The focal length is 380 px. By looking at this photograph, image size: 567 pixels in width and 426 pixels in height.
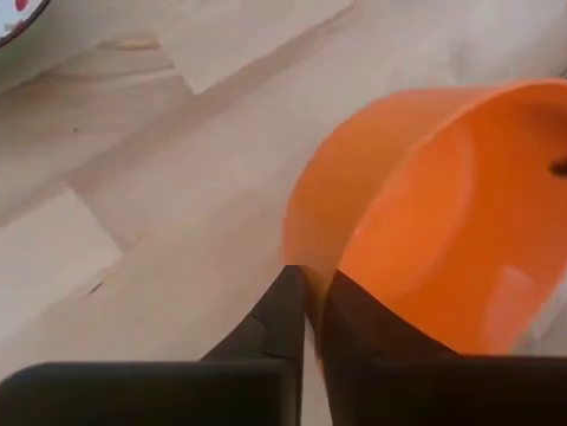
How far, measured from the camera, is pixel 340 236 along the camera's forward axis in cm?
9.3

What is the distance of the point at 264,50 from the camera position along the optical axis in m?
0.22

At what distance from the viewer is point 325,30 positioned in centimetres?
24.2

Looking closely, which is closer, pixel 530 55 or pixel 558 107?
pixel 558 107

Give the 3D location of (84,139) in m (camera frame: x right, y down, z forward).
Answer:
(-0.095, -0.035, 0.181)

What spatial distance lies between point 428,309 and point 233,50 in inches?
6.61

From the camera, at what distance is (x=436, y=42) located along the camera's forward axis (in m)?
0.28

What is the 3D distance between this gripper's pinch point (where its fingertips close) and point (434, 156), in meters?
0.07

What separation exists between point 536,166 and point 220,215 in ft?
0.46

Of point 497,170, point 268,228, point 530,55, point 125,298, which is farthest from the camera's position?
point 530,55

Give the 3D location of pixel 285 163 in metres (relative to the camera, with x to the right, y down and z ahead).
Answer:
(0.001, -0.028, 0.220)

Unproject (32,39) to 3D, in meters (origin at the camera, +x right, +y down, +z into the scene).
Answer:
(-0.118, -0.081, 0.177)

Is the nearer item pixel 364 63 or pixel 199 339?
pixel 199 339

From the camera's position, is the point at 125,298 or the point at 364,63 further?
the point at 364,63

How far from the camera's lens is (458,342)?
146mm

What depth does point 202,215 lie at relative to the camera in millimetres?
198

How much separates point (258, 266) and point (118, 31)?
5.53 inches

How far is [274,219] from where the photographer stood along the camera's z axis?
214 mm

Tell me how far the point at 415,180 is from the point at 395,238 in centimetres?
2.3

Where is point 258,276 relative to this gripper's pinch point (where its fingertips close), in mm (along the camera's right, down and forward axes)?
(-22, 14, 97)

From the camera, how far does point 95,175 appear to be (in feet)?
0.59

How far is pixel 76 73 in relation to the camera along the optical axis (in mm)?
183

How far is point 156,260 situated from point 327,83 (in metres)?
0.15

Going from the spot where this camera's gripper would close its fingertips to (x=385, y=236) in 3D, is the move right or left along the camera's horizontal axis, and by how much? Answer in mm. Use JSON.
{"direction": "right", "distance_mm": 29}

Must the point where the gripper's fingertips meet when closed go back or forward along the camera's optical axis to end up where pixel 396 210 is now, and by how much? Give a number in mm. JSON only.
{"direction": "forward", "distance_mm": 32}

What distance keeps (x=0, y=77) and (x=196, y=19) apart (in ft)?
0.33

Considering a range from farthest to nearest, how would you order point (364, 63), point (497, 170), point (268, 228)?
point (364, 63)
point (268, 228)
point (497, 170)
